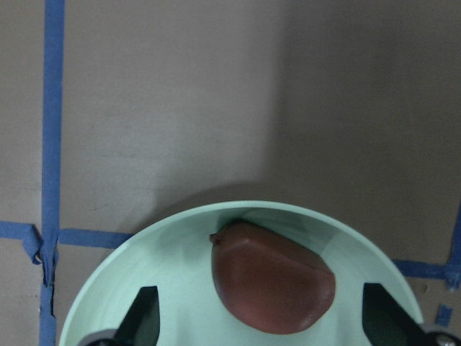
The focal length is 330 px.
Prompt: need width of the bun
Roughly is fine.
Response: Best guess: 6cm.

